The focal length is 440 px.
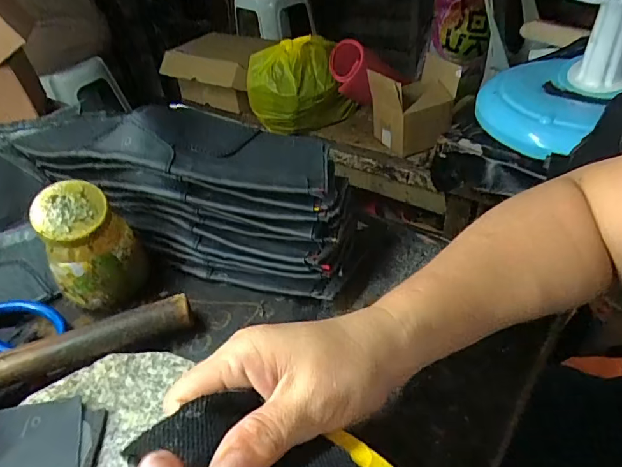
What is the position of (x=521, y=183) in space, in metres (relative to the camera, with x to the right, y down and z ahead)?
(0.301, -0.072, 0.632)

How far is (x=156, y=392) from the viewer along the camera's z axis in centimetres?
29.5

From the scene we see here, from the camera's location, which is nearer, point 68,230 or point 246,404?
point 246,404

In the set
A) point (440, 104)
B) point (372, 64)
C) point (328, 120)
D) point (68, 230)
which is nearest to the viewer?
point (68, 230)

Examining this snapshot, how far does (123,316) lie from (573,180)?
34.7 cm

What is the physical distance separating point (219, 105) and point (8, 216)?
0.937 metres

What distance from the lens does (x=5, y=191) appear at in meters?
0.441

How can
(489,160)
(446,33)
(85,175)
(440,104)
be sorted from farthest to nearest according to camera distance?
(446,33) → (440,104) → (489,160) → (85,175)

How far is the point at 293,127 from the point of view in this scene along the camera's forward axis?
3.613 ft

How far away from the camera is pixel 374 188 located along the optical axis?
1057 millimetres

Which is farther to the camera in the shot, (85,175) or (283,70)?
(283,70)

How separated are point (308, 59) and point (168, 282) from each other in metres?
0.802

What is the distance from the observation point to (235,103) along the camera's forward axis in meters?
1.251

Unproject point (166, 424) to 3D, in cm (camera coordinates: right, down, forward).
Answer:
(-6.0, 7.8, 18.2)

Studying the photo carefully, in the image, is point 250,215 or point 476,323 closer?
point 476,323

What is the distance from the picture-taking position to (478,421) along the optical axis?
27.3 cm

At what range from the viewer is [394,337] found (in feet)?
0.739

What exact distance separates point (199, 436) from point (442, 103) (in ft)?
2.914

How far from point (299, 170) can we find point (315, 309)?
0.363ft

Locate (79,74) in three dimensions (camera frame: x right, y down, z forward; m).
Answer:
(-0.839, -0.576, 1.601)

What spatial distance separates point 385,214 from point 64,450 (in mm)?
1080

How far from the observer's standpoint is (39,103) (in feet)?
2.383

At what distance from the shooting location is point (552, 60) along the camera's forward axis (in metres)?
0.745
